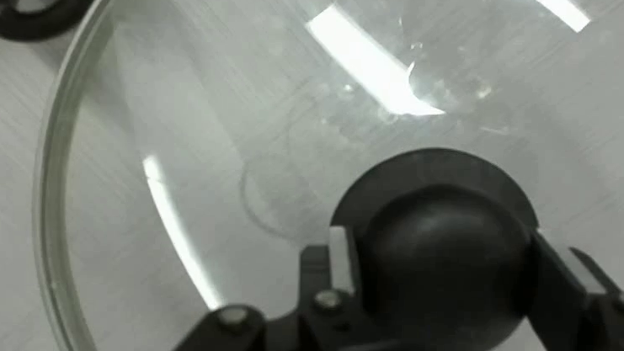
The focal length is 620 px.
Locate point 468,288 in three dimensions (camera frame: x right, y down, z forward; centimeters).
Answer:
(4.0, 2.9, 15.5)

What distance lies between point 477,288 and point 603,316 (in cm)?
3.8

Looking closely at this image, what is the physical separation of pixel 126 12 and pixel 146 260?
0.253 meters

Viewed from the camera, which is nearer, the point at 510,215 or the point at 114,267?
the point at 510,215

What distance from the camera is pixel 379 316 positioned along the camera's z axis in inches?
6.23

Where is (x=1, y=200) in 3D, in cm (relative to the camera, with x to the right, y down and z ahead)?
(-20.6, 1.7, 41.5)

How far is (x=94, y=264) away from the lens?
426 millimetres

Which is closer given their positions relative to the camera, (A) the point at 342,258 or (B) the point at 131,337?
(A) the point at 342,258

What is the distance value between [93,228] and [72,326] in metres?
0.214

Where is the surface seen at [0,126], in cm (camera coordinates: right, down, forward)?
(-19.6, -3.1, 39.6)

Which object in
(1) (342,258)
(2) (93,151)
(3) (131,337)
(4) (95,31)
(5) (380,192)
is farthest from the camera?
(3) (131,337)

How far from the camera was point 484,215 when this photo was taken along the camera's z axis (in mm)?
158

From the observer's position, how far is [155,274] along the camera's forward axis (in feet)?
1.405

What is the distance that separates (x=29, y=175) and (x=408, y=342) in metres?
0.328

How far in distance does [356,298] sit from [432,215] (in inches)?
1.58

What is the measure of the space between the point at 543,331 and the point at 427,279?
3.1 cm

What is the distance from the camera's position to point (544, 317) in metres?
0.150

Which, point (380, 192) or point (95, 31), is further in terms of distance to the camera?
point (95, 31)

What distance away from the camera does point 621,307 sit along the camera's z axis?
123 millimetres

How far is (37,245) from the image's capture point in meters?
0.209

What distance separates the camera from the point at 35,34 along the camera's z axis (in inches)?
10.82

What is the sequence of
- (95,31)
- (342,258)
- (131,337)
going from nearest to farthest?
(342,258), (95,31), (131,337)

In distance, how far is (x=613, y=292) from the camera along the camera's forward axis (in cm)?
12.9
